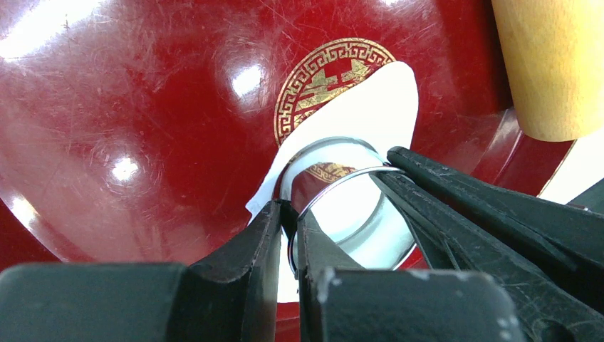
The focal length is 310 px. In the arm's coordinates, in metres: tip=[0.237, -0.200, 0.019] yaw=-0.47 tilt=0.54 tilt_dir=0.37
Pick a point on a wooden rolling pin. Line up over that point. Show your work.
Wooden rolling pin: at (550, 30)
Where the gripper would land: (283, 198)
Gap right in the picture ≈ 0.106 m
Gap up in the picture ≈ 0.078 m
Picture right, in the arm's axes = (cos(yaw), sin(yaw)) = (cos(-0.47), sin(-0.47)) = (0.892, -0.453)
Picture up, in the arm's axes = (-sin(yaw), cos(yaw)) = (0.453, 0.892)
Move = gap right × picture right + gap up × picture up = 0.106 × (0.892, -0.453) + 0.078 × (0.453, 0.892) = (0.130, 0.022) m
New position = tip + move = (0.237, -0.200) + (0.130, 0.022) = (0.367, -0.178) m
Length of the move = √(0.130² + 0.022²) = 0.132 m
Already lined up (within 0.02 m)? 0.132 ≥ 0.02, so no
